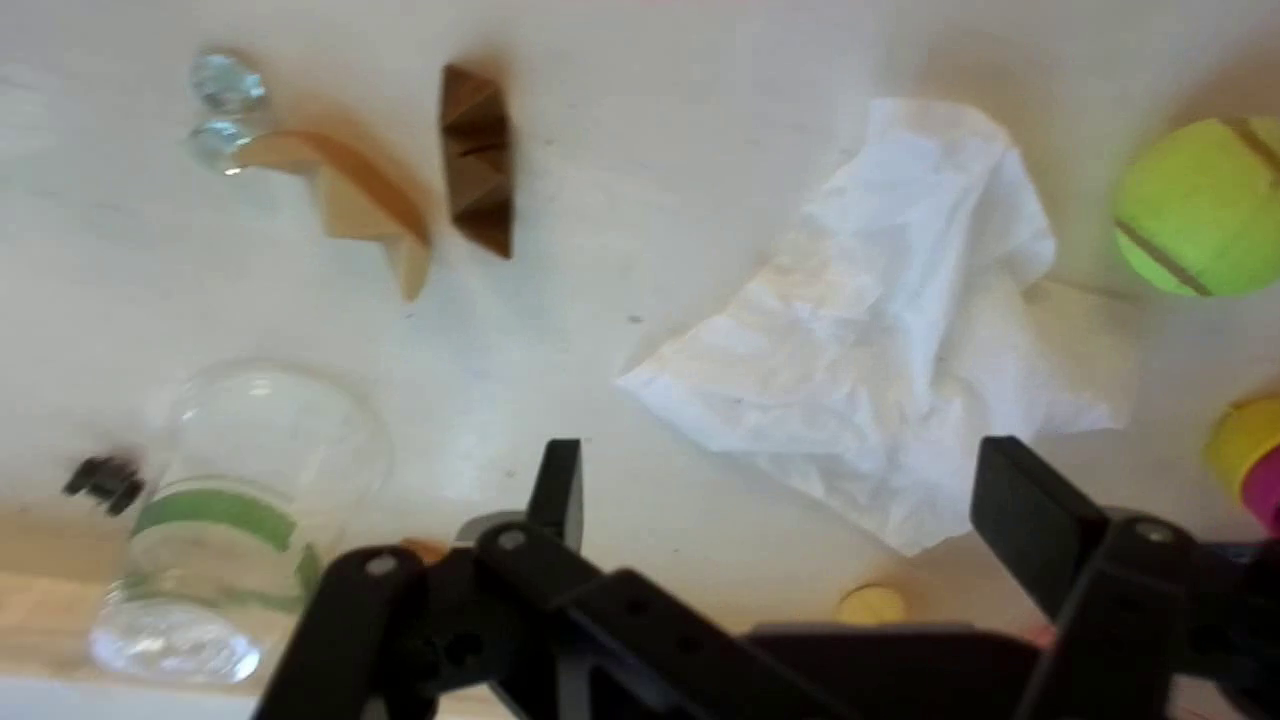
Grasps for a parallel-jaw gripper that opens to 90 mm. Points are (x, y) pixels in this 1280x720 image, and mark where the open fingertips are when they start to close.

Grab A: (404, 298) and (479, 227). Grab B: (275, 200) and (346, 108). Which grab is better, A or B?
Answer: B

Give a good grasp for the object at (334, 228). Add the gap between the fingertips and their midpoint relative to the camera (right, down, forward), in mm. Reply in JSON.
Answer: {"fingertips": [[321, 236], [393, 154]], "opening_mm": 45, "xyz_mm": [-106, -62, 269]}

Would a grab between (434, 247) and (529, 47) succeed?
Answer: No

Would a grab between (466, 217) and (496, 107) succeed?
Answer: No

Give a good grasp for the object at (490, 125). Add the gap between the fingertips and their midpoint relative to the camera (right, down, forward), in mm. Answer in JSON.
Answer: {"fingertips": [[419, 165], [541, 164]], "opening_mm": 43, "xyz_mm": [-60, -72, 265]}

